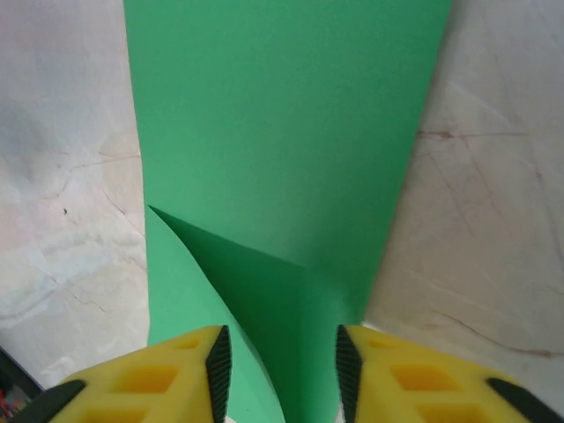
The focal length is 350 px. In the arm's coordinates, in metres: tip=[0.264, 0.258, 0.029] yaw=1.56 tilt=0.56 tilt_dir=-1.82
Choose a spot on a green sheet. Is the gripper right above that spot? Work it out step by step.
Green sheet: pixel (278, 107)
Going straight down, the gripper lands at: (313, 308)
Offset right in the picture ≈ -0.011 m
Offset up in the picture ≈ 0.060 m
Picture right, in the arm's axes = (cos(yaw), sin(yaw)) = (cos(1.56), sin(1.56)) = (0.011, 1.000)
Picture up, in the arm's axes = (-sin(yaw), cos(yaw)) = (-1.000, 0.011)
Move = offset right · picture right + offset up · picture up = -0.011 · (0.011, 1.000) + 0.060 · (-1.000, 0.011) = (-0.060, -0.010) m
New position = tip + move = (0.264, 0.258) + (-0.060, -0.010) = (0.204, 0.248) m
Length of the move = √((-0.060)² + (-0.010)²) = 0.061 m
Lined up (within 0.02 m)? 0.061 ≥ 0.02, so no
